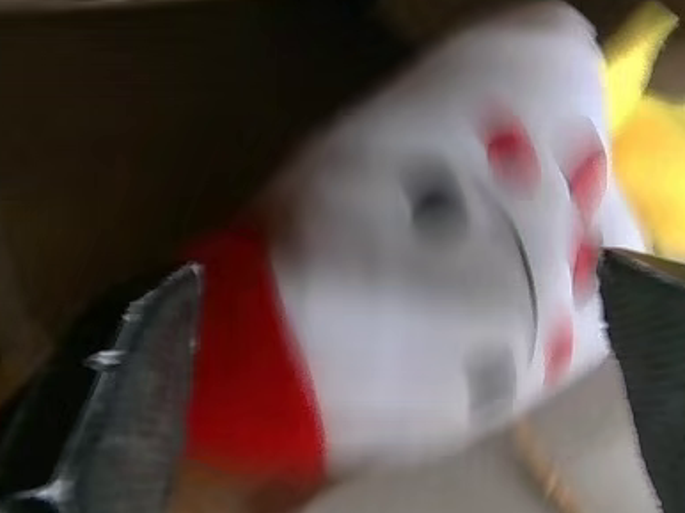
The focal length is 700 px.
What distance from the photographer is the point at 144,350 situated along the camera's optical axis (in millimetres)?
77

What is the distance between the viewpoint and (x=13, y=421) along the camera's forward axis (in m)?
0.07

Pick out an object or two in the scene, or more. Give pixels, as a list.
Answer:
- white-and-red toy (440, 299)

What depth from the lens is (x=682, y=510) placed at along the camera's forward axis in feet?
0.26

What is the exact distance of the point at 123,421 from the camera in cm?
7.2

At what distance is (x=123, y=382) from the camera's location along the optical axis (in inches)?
2.80

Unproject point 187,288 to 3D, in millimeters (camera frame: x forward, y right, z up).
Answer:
(94, -21, -4)

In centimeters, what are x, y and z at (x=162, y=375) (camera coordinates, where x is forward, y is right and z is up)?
(8.4, -2.1, -1.4)

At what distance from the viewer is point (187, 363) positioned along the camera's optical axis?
0.10 metres

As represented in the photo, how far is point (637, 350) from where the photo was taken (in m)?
0.09

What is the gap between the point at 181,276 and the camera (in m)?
0.09
